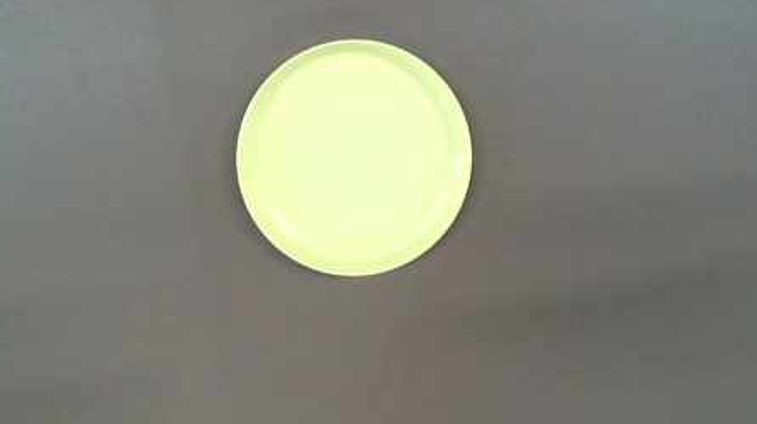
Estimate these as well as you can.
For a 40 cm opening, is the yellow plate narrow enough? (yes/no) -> Yes
